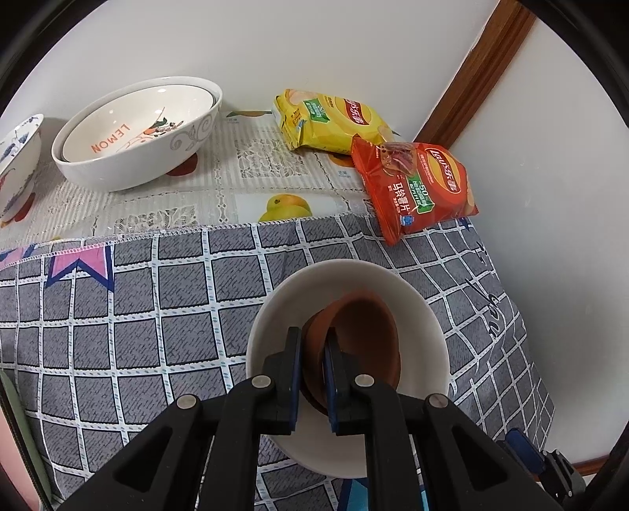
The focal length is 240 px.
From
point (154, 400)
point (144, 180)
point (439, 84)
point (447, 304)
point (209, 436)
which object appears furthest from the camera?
point (439, 84)

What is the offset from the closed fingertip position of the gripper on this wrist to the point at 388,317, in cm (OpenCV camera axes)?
(4.5, -1.0, 0.1)

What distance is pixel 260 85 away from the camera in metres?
0.271

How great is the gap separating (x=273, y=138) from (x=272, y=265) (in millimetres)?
192

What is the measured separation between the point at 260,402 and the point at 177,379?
97mm

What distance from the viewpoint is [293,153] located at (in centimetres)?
26.9

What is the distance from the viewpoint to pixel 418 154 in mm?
232

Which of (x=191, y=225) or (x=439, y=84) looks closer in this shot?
(x=191, y=225)

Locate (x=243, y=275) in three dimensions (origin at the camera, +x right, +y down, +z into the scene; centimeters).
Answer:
(-5.0, 0.1, 17.6)

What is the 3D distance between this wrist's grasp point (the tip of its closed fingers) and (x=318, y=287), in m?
0.028

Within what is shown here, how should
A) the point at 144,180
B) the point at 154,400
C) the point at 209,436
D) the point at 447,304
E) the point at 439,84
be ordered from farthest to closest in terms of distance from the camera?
the point at 439,84
the point at 447,304
the point at 144,180
the point at 154,400
the point at 209,436

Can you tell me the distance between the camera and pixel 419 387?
0.134 meters

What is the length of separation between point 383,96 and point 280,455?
0.521m

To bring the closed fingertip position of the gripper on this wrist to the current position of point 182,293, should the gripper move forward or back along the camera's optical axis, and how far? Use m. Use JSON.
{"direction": "forward", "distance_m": 0.026}

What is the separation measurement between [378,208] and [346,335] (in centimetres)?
14.0

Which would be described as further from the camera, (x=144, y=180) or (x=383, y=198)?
(x=383, y=198)

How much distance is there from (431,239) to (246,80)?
0.336 meters

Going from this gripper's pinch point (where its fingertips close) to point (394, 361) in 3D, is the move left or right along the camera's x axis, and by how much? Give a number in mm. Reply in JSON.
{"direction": "right", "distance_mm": 52}

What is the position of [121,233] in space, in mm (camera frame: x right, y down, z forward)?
(-157, -33, 154)

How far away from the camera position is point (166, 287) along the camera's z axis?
153mm

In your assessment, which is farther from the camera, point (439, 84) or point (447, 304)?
point (439, 84)

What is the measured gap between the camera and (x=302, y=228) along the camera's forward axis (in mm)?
210

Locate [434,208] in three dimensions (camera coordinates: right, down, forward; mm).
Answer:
(133, -69, 228)

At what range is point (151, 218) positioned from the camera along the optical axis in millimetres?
169

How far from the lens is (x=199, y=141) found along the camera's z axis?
0.181m

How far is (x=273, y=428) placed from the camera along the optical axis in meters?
0.066

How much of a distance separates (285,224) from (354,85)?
0.310m
